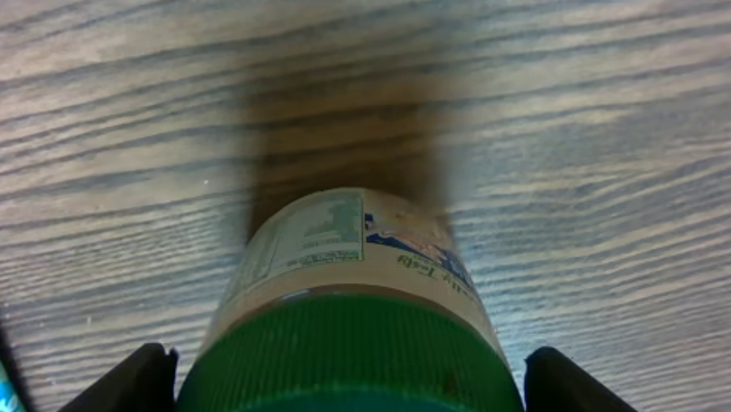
How far back from the lens is the small jar seen at (349,271) (centimetres)? Roughly is fine. Approximately 10 centimetres
How far back from the lens is the point at (459,97) (centimetres)? Roughly is fine. Approximately 14 centimetres
Distance between the point at (442,359) and the point at (44,166) please
Measure in centimetres. Roughly is fine. Approximately 13 centimetres
Which object has the greater depth, the point at (442,359) or the point at (44,166)? The point at (44,166)
Which is the closer of the two, the point at (712,202) or the point at (404,221)? The point at (404,221)
